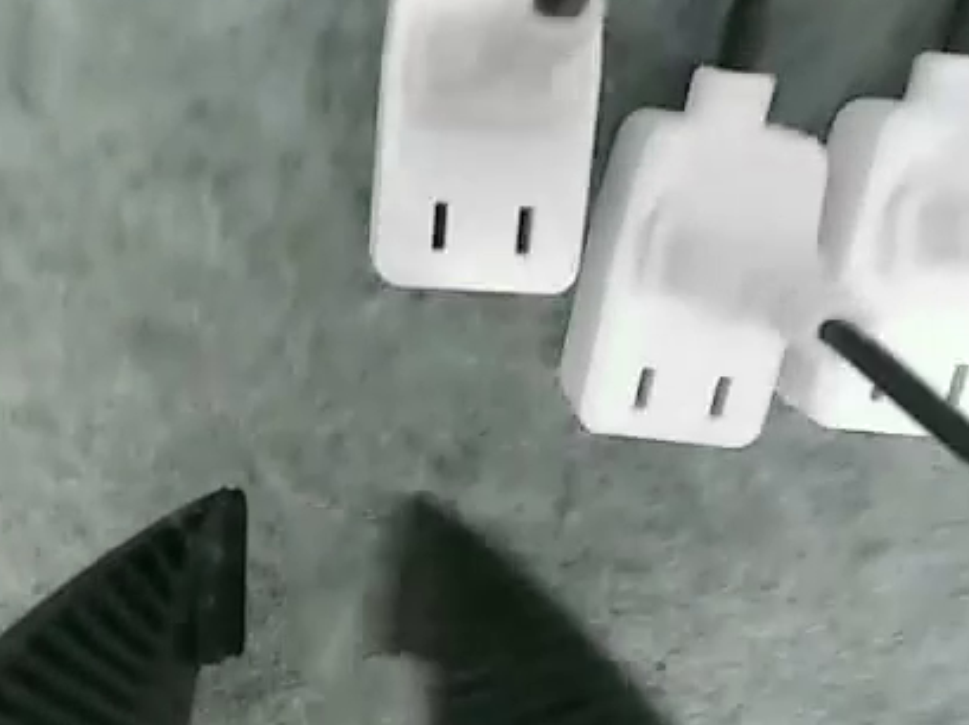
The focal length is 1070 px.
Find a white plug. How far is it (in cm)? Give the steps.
Pixel: (491, 84)
Edges: (383, 77), (598, 92)
Size in the image = √((598 − 383)² + (92 − 77)²) = 216 px
True size ≈ 2.9 cm
Distance from the camera = focal length × true size / size in the image = 1070 × 2.9 / 216 = 14.4 cm
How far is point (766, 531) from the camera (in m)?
0.201
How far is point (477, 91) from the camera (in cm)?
14.3
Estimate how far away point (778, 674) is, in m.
0.215
